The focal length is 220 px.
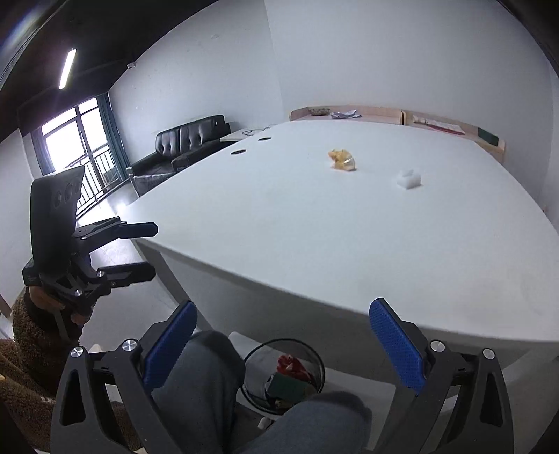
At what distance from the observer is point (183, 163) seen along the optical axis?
1.926 m

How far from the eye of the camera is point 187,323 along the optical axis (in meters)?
0.098

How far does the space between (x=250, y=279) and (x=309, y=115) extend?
172.8 cm

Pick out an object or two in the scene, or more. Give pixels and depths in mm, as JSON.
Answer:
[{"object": "black leather sofa", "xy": [182, 147], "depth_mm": 2535}]

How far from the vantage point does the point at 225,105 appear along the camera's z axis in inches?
86.33

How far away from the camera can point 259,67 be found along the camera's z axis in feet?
5.577

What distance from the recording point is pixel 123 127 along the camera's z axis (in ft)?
11.367

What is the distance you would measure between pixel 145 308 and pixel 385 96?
93.65 inches

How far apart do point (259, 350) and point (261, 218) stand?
497 millimetres

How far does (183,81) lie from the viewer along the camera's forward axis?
2158 millimetres

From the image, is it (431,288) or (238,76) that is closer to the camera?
(431,288)

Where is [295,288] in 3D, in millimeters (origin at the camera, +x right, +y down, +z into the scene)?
(14, 53, 235)

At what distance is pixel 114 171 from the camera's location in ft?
12.989

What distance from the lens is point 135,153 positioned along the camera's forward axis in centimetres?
375.9

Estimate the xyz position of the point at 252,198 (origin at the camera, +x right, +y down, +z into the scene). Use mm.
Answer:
(-60, -84, 420)

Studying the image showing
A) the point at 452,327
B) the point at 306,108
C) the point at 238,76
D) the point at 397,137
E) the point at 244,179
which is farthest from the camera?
the point at 238,76

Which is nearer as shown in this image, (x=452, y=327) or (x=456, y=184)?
(x=452, y=327)

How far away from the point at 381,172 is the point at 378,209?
172 millimetres
